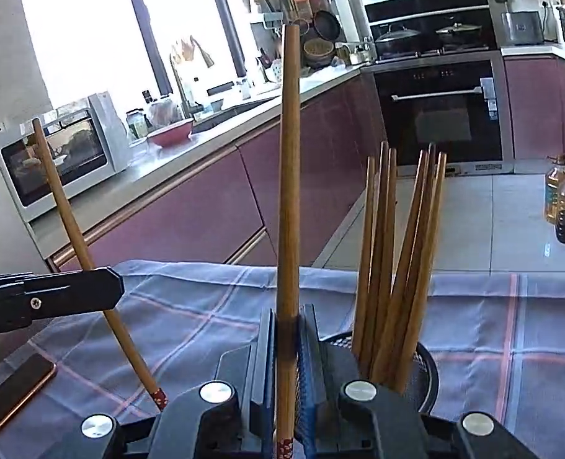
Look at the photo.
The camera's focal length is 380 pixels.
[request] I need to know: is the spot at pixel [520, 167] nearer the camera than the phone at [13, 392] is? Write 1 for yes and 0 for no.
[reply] 0
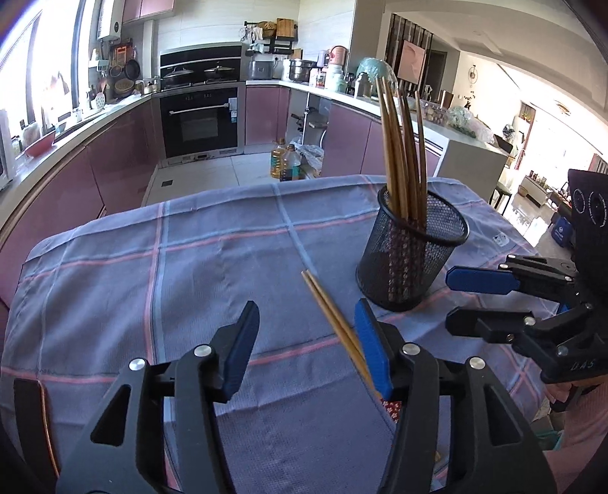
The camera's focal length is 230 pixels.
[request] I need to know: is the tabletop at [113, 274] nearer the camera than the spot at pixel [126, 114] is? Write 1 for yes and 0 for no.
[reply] 1
